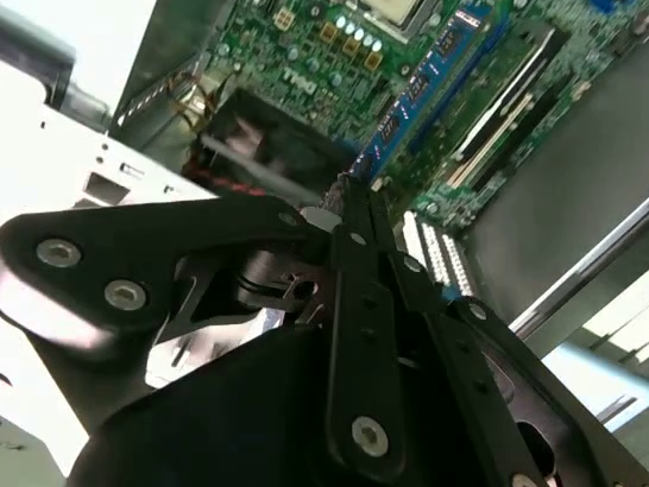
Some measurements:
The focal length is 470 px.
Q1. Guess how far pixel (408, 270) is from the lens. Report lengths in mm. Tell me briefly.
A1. It's 128 mm away.

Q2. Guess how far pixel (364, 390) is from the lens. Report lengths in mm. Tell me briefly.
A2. It's 73 mm away.

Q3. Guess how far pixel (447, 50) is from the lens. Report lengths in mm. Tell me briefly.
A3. It's 159 mm away.

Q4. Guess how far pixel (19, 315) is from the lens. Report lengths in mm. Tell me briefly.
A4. It's 71 mm away.

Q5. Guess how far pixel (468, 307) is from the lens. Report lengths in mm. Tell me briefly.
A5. It's 125 mm away.

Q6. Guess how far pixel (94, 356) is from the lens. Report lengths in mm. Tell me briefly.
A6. It's 70 mm away.

